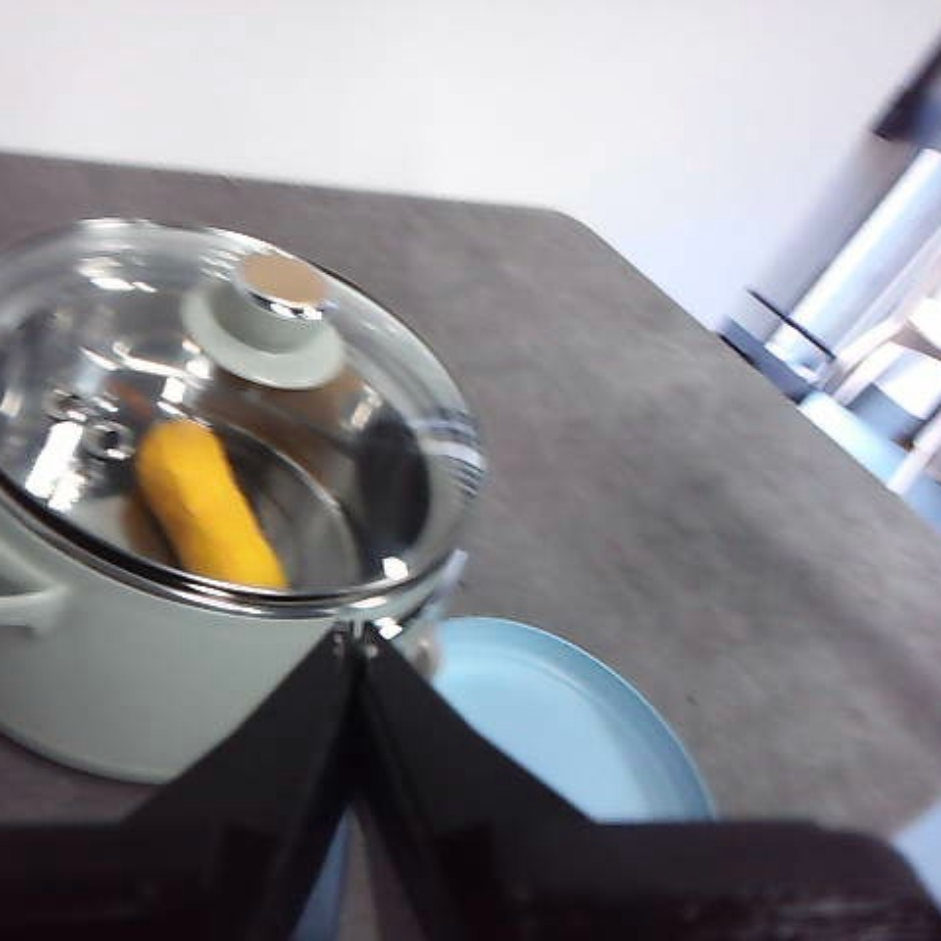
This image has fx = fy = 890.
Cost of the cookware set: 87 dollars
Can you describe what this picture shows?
A black gripper is in front of a pale green pot with a clear lid and a yellow object inside, next to a light blue plate on a grey table.
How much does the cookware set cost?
87 dollars
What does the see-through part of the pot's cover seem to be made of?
It seems to be made of clear glass.
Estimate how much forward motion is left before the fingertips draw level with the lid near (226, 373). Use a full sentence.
The gripper's remaining advance to be level with the lid near (226, 373) is 0.258 m.
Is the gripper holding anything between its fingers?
Nothing that can be seen
